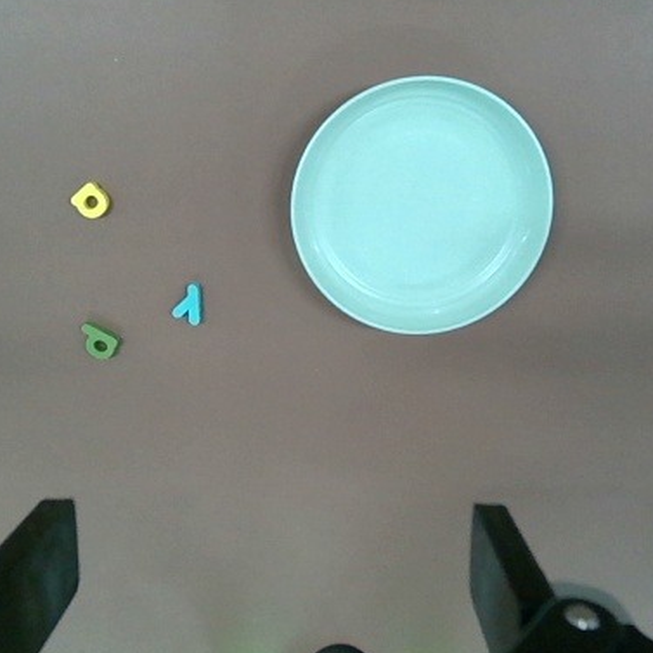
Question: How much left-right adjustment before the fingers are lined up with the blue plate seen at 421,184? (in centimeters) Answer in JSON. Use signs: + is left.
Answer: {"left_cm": -9.0}

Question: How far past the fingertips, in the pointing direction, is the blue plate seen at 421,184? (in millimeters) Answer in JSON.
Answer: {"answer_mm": 373}

